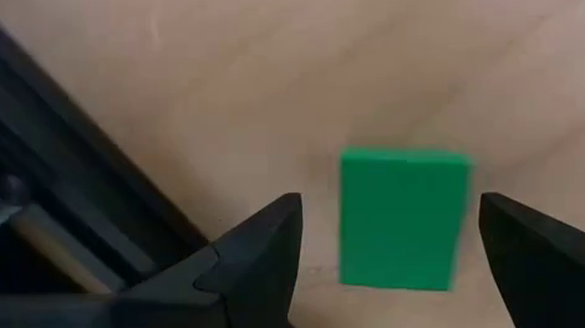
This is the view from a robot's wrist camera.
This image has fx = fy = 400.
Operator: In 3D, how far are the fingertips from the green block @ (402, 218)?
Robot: About 0.007 m
